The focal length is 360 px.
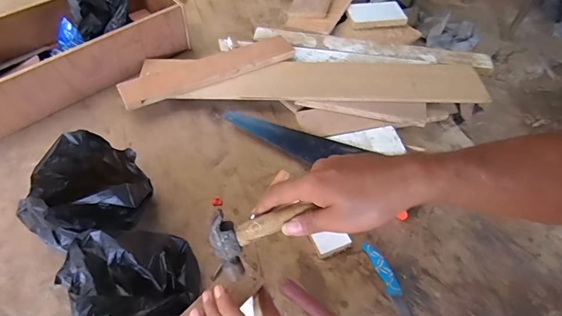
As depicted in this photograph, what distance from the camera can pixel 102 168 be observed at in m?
0.620

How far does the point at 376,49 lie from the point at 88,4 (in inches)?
26.11

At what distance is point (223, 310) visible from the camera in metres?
0.391

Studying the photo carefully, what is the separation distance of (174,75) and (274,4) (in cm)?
43.9

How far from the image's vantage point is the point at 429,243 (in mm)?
653

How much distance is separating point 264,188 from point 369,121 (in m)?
0.279

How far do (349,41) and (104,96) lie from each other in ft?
1.999

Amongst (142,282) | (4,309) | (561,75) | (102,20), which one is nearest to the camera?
(142,282)

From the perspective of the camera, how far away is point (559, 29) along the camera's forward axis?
219.8 cm

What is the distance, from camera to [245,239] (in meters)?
0.386

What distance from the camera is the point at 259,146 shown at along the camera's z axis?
29.76 inches

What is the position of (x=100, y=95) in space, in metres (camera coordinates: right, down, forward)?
(-0.408, -0.140, 0.808)

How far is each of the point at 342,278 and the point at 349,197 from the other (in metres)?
0.308

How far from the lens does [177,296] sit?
1.542 feet

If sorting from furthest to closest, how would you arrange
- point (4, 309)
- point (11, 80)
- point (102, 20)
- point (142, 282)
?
point (102, 20)
point (11, 80)
point (4, 309)
point (142, 282)

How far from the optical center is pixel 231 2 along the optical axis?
107.2cm

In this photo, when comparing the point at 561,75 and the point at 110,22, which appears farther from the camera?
the point at 561,75

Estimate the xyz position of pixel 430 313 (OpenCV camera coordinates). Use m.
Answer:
(0.236, 0.249, 0.578)

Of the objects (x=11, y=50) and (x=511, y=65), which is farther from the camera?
(x=511, y=65)

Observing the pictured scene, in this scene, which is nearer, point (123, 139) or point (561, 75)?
point (123, 139)

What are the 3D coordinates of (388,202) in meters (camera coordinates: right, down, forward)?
(0.098, 0.042, 0.335)

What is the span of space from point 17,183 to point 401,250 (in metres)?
0.719

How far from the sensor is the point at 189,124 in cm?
76.8
